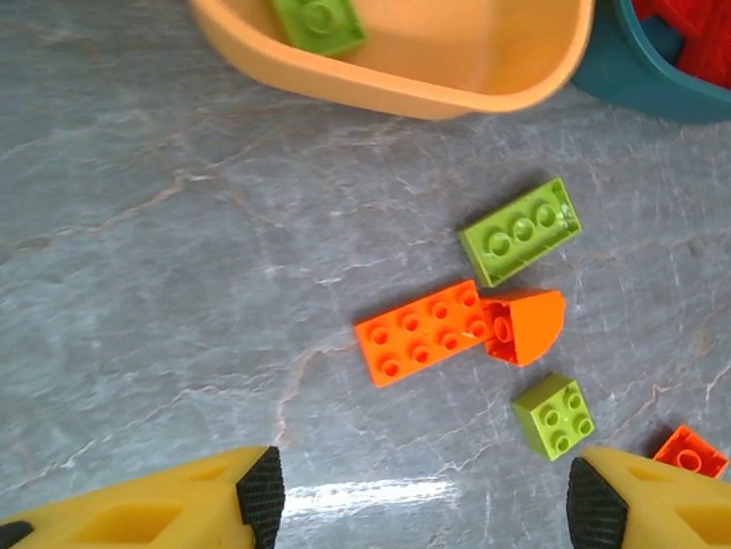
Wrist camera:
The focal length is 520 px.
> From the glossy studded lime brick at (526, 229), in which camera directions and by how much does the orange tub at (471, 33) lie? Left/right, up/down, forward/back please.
1.2 in left, 3.8 in up, 0.4 in back
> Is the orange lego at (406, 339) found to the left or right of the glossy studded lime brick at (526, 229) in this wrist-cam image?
Left
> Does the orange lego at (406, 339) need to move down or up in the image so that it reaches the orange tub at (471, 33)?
Up
